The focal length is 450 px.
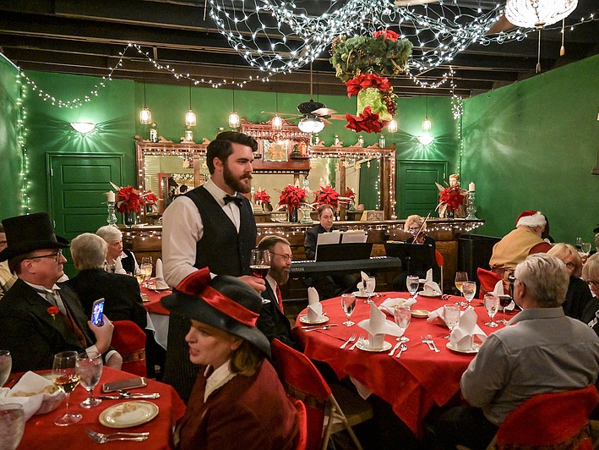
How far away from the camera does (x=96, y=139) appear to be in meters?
8.76

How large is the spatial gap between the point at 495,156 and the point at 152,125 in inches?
277

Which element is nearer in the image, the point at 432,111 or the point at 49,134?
the point at 49,134

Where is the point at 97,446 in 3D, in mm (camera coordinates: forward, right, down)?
(1520, -671, 735)

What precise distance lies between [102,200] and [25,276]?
6871 mm

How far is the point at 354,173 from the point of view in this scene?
10.7 metres

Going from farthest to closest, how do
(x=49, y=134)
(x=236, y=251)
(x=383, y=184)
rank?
(x=383, y=184) → (x=49, y=134) → (x=236, y=251)

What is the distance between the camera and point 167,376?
245 cm

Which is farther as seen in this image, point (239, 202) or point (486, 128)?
point (486, 128)

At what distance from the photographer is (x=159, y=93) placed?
30.2ft

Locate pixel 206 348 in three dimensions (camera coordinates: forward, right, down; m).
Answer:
(1.57, -0.32, 0.43)

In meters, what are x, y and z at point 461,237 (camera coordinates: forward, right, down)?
(8.13, 2.93, 0.22)

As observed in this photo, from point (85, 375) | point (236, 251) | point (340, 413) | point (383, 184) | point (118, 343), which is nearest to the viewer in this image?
point (85, 375)

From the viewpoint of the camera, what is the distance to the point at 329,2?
5737 mm

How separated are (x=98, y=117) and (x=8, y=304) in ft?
23.7

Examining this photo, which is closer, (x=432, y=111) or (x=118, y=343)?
(x=118, y=343)

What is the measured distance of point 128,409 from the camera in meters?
1.74

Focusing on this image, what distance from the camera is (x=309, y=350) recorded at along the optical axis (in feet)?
9.31

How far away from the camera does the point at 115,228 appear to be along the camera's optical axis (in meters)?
4.24

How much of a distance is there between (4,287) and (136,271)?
4.38 ft

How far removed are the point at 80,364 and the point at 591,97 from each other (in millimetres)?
7934

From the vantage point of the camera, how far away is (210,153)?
2.57m

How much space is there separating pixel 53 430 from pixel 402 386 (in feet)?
5.42
